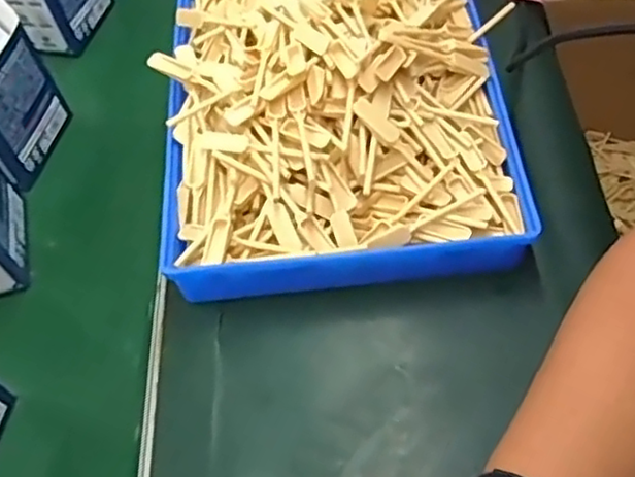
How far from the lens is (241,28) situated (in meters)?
0.498

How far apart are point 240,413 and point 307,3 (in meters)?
0.284

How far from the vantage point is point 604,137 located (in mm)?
1029

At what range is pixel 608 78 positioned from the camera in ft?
3.368

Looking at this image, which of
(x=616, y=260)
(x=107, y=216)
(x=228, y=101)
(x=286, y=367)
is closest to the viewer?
(x=616, y=260)

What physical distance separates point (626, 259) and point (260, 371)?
0.216 meters

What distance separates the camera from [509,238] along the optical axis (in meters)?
0.403

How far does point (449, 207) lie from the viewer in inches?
16.99

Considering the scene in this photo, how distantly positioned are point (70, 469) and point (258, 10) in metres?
0.337

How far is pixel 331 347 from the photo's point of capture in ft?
1.368

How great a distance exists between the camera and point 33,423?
1.398 feet

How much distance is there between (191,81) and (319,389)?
233mm

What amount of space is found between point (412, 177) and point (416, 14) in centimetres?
15.7

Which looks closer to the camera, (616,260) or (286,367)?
(616,260)

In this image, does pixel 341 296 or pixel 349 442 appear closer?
pixel 349 442

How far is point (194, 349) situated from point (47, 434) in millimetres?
99

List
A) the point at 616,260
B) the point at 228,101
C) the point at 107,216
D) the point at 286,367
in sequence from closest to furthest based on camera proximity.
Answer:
1. the point at 616,260
2. the point at 286,367
3. the point at 228,101
4. the point at 107,216

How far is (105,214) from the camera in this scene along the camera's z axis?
616mm

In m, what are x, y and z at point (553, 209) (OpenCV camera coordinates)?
(0.160, -0.020, 0.453)

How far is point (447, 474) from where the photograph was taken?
14.53 inches

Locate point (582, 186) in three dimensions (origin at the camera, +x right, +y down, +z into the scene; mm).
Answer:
(188, -36, 470)

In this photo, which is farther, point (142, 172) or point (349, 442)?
point (142, 172)

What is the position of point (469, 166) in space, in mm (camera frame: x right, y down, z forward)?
(101, -48, 445)
